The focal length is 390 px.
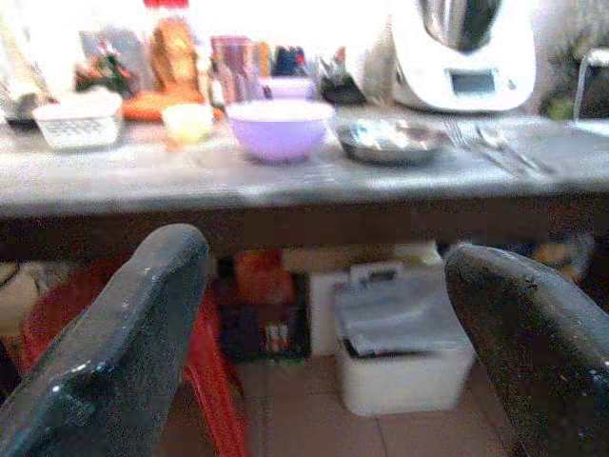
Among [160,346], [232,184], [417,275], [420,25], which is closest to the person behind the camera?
[160,346]

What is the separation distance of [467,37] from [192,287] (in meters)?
0.90

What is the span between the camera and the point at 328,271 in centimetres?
102.9

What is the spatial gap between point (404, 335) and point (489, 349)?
0.84 metres

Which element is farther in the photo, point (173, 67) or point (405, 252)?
point (405, 252)

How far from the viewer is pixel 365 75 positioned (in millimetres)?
990

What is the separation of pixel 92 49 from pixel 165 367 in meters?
1.03

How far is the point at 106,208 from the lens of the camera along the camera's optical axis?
0.41 m

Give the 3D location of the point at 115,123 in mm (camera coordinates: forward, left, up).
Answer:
(582, 290, 155)

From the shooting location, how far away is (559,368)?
0.207 feet

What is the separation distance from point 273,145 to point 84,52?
69.2 cm

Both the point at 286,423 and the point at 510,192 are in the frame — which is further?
the point at 286,423

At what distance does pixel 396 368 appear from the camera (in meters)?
0.89

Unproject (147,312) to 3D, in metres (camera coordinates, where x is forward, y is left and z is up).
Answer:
(0.066, 0.027, -0.015)

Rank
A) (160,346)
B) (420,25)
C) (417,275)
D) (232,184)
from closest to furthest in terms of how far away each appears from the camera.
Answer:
(160,346)
(232,184)
(420,25)
(417,275)

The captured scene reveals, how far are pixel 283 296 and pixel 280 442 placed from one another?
36.0 cm

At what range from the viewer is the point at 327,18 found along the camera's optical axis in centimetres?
99.2

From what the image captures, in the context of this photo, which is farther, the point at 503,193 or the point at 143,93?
the point at 143,93

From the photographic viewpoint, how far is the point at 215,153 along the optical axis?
0.56m

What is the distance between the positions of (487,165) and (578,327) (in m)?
0.49

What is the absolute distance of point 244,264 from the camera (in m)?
1.05

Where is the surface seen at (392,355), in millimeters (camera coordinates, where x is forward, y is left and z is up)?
(876, -192, -293)

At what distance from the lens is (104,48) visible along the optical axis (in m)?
0.82
